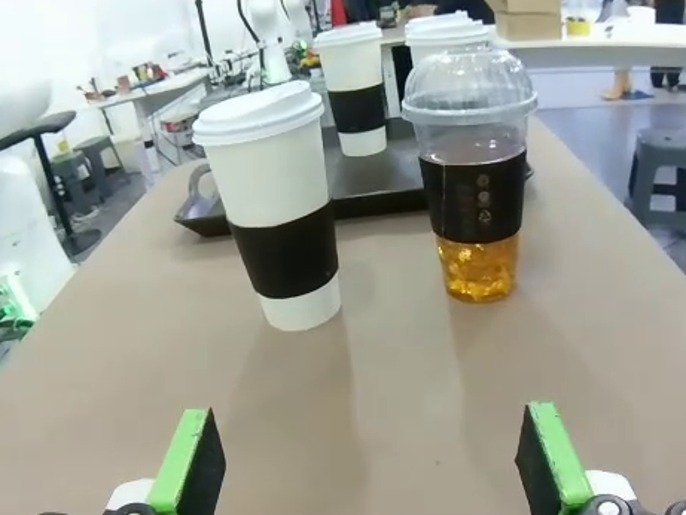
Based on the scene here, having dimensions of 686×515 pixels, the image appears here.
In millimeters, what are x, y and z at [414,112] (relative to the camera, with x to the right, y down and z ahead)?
(44, -92, 330)

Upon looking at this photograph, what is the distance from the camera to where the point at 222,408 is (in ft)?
1.106

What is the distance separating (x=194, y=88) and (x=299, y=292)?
2.164m

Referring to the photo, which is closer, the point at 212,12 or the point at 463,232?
the point at 463,232

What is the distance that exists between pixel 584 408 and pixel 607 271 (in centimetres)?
15.6

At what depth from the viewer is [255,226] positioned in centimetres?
35.5

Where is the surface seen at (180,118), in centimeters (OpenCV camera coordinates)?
(-75.7, -64.3, 237.9)

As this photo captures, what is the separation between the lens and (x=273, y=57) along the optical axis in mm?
2212

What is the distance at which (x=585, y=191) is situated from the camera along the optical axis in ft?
1.735

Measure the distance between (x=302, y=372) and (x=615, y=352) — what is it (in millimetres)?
208

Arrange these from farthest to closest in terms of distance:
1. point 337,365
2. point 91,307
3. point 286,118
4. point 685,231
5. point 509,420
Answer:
point 685,231
point 91,307
point 337,365
point 286,118
point 509,420

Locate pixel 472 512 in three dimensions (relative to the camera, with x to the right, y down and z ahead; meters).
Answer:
(0.062, 0.125, 0.238)

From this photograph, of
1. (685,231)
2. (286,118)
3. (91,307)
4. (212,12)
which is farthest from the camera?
(212,12)

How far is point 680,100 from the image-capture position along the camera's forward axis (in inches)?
146.43

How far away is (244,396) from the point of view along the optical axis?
1.129 feet

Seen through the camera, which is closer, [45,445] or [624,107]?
[45,445]

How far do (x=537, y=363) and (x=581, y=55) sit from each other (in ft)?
5.188

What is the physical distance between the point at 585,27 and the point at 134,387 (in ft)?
5.927

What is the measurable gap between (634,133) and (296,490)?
3684mm

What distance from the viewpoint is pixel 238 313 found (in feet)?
1.436

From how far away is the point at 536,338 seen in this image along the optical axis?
34.4cm

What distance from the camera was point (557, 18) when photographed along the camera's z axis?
1.529m

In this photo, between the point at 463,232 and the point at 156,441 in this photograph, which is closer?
the point at 156,441
